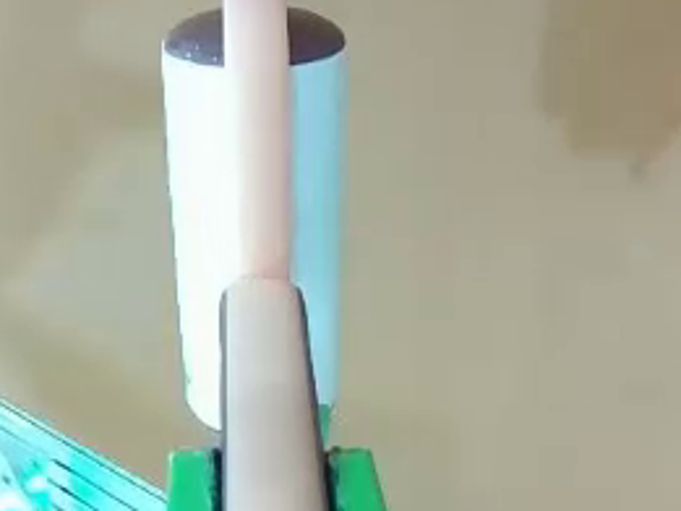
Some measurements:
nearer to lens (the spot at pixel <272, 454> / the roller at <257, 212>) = The spot at pixel <272, 454>
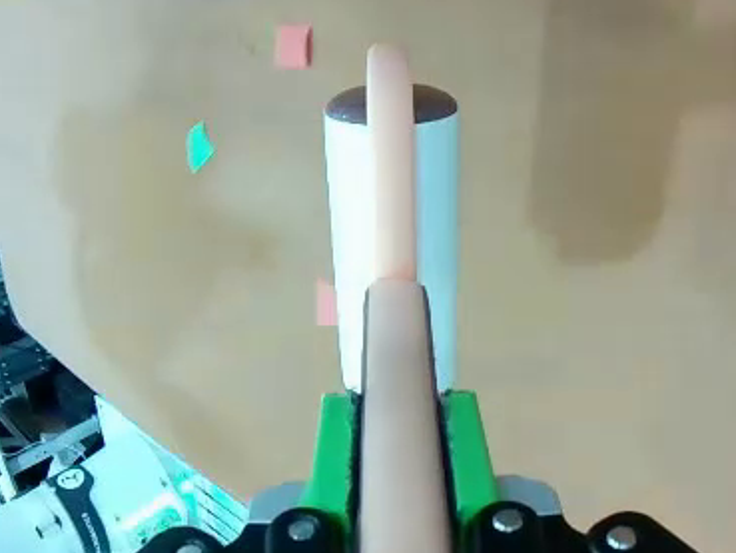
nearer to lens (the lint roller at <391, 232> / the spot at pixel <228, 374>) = The lint roller at <391, 232>
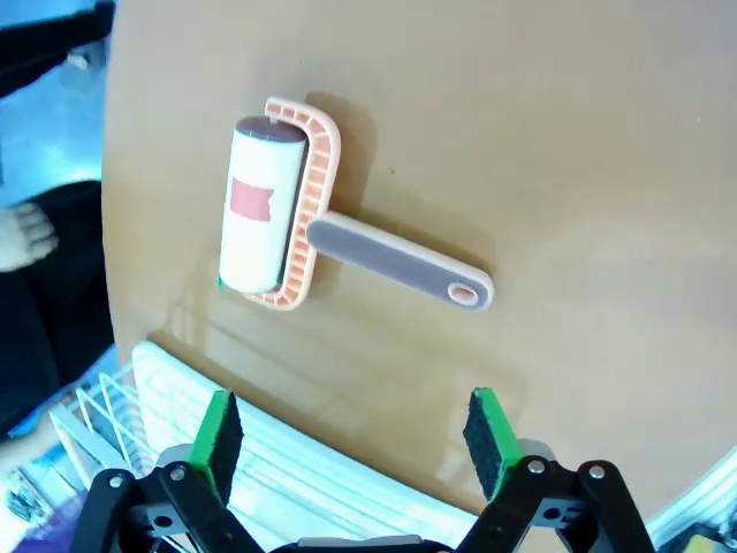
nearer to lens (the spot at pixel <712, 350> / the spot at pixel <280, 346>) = The spot at pixel <712, 350>
